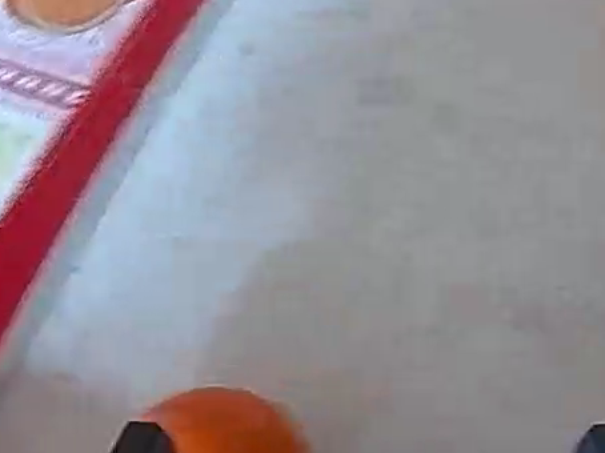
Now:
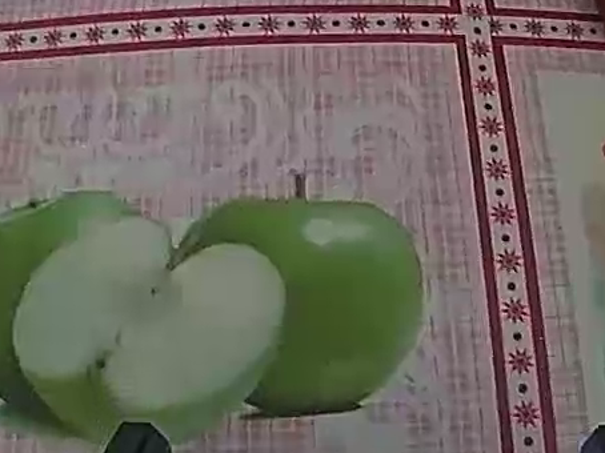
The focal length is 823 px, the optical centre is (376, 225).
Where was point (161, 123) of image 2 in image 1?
out of view
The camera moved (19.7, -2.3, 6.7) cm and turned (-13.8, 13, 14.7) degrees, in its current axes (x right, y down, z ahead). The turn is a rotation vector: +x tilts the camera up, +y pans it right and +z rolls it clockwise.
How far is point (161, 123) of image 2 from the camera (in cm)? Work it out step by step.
In image 1: out of view, so can't triangulate
Depth ≈ 15.5 cm
